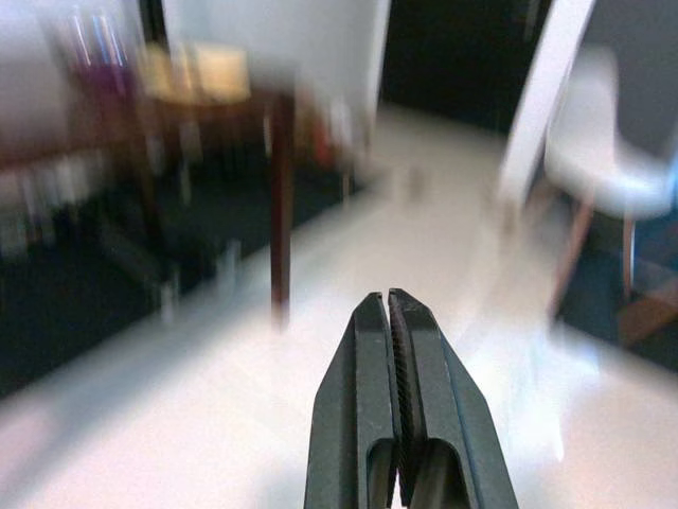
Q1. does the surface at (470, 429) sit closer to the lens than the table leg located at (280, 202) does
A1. yes

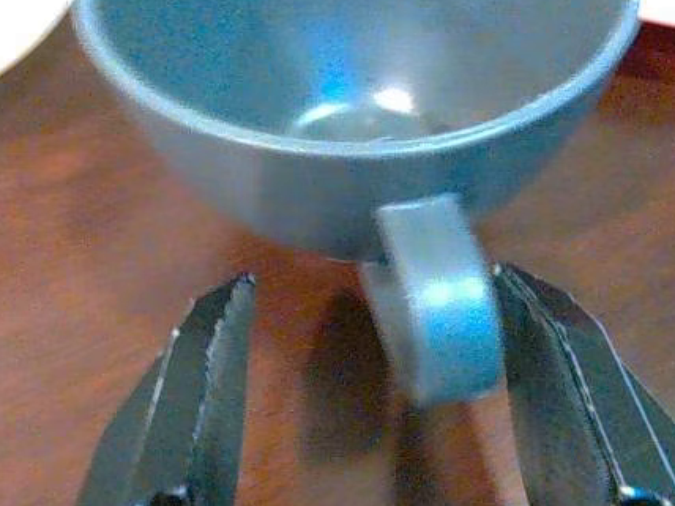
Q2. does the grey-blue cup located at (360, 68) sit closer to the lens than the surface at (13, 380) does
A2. no

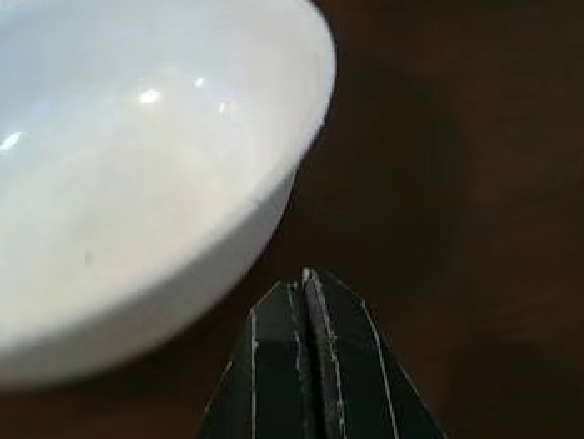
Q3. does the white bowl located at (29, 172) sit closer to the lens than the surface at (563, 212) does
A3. no

